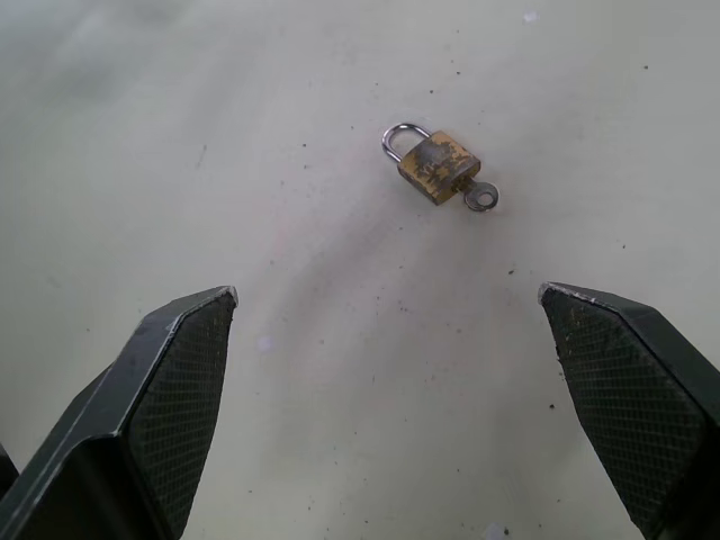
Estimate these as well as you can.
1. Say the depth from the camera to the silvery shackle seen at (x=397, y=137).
approx. 17.9 cm
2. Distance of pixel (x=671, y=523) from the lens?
approx. 6.2 cm
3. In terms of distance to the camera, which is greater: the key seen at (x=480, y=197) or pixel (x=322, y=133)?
pixel (x=322, y=133)
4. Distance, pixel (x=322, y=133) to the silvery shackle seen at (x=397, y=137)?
approx. 3.4 cm
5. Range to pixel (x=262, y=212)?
approx. 18.4 cm
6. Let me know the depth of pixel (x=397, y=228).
approx. 16.2 cm
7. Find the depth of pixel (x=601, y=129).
approx. 15.3 cm
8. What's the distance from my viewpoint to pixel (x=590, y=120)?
approx. 15.5 cm
